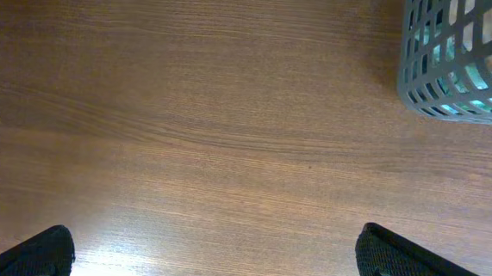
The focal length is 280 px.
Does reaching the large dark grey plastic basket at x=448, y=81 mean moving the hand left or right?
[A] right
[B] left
A
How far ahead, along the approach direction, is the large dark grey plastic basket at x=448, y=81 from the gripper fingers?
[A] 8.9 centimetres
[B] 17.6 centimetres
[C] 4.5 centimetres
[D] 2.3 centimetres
B
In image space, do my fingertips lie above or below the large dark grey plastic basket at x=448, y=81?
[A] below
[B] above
A
